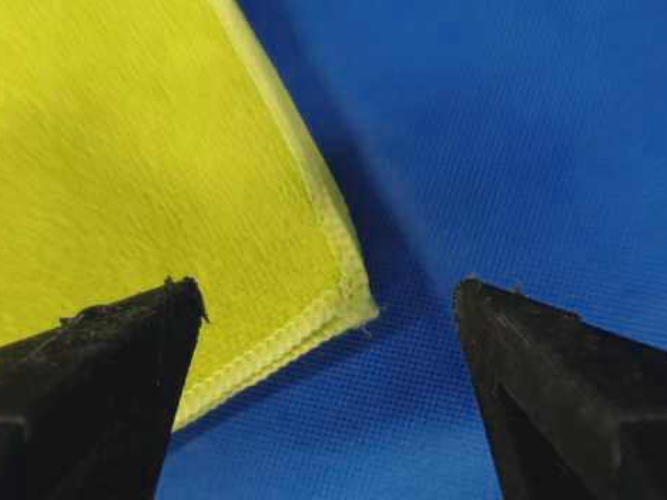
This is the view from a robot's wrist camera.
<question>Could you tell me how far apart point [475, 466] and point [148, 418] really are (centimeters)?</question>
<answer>11.1 centimeters.</answer>
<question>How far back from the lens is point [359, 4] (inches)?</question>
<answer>9.9 inches.</answer>
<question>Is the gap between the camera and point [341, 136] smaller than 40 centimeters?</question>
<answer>Yep.</answer>
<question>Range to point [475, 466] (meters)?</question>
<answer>0.220 meters.</answer>
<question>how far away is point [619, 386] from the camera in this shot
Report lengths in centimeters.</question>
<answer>9.5 centimeters.</answer>
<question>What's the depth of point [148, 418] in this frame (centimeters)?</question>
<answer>13.1 centimeters.</answer>
